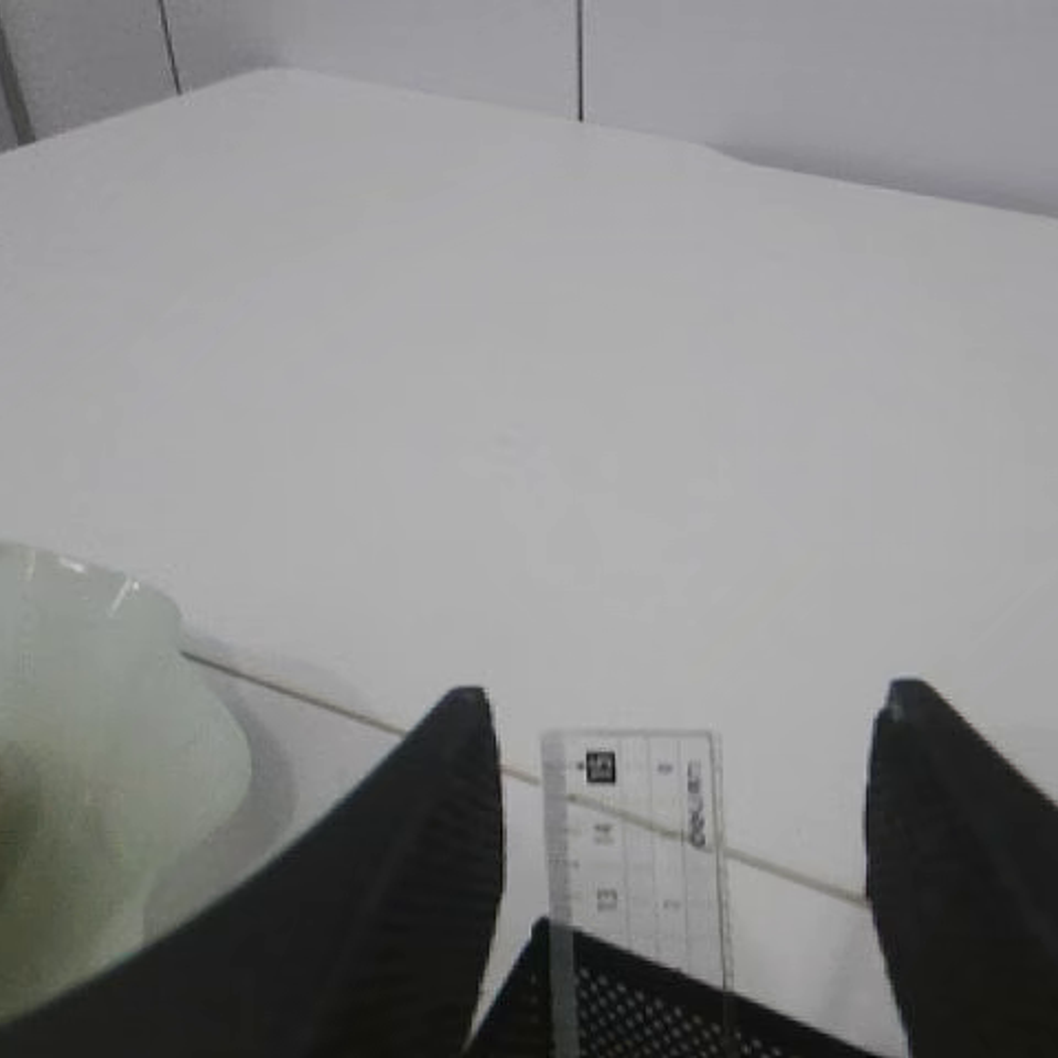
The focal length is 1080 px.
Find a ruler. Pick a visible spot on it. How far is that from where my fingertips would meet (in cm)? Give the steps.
Where the fingertips would meet: pixel (681, 713), depth ≈ 12.1 cm
Ruler: pixel (635, 865), depth ≈ 16.7 cm
Ahead = object depth - fingertip depth = 16.7 - 12.1 = 4.6 cm
Right of the fingertips ≈ -0.7 cm
Down from the fingertips ≈ 3.3 cm
Total distance = √(ahead² + right² + down²) = √(4.6² + (-0.7)² + 3.3²) = 5.7 cm
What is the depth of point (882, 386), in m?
0.54
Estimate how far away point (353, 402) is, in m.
0.51
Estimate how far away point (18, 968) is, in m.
0.28
